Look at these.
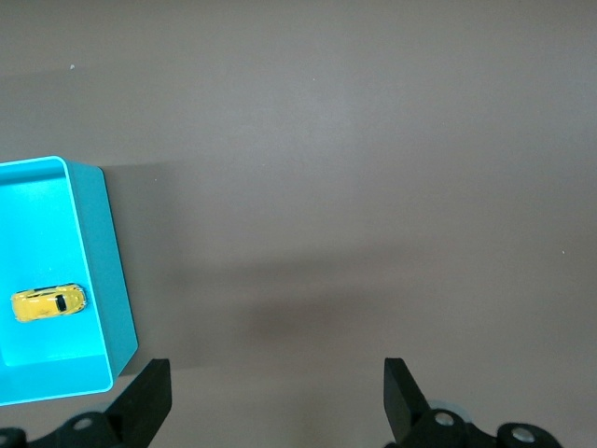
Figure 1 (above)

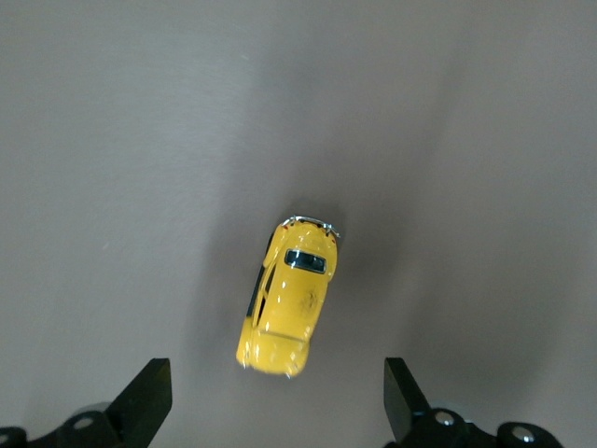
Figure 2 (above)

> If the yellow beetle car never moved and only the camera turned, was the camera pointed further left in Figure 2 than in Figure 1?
Yes
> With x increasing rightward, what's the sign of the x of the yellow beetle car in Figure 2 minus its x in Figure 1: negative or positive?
Positive
